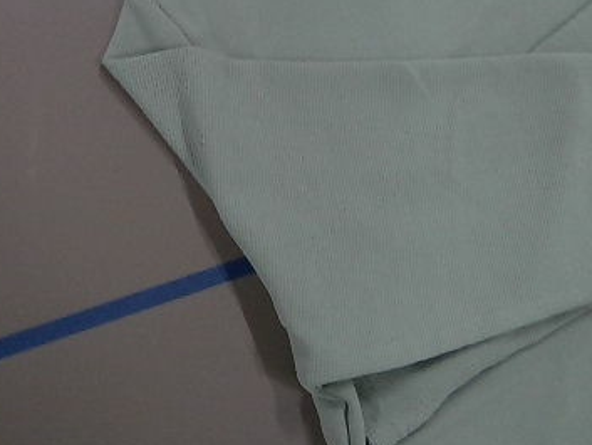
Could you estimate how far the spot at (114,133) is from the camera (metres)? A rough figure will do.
0.41 m
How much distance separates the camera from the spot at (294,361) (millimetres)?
408 mm
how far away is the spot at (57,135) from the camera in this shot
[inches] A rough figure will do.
16 in
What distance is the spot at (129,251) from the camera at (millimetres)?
397 mm
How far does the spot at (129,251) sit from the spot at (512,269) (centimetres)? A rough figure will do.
21 cm
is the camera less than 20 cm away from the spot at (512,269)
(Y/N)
N
